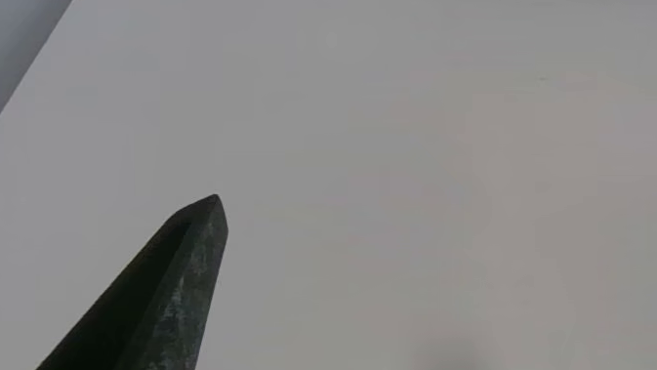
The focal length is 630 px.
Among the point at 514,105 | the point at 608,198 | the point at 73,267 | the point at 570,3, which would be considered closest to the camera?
the point at 608,198

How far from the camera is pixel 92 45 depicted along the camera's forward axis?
0.381 metres

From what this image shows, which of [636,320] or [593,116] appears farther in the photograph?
[593,116]

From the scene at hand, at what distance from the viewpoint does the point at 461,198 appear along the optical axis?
0.257m

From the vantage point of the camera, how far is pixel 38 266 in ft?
0.884

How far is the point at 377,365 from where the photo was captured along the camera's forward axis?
21.1 cm

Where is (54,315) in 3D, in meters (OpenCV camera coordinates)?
(-0.103, 0.050, 0.250)

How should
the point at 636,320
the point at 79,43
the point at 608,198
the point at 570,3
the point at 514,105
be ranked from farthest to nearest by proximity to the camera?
the point at 79,43, the point at 570,3, the point at 514,105, the point at 608,198, the point at 636,320

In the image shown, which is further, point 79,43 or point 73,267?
point 79,43

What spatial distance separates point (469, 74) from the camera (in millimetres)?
312

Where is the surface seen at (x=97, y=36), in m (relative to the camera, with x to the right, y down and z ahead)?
(-0.130, -0.084, 0.387)

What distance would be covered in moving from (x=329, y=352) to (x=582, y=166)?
0.435 ft

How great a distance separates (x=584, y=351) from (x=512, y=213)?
0.066 metres

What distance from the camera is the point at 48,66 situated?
1.222 feet

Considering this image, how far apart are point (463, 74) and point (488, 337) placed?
0.149 m

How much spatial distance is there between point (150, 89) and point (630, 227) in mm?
243

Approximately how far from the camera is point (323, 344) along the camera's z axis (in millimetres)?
220

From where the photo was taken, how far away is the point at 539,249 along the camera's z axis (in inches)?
9.14

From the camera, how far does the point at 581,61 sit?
1.003 ft

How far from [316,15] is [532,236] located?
0.636 feet

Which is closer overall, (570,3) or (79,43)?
(570,3)

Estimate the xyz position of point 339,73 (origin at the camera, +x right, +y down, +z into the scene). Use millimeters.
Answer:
(7, -56, 328)

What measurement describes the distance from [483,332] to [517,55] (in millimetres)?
162
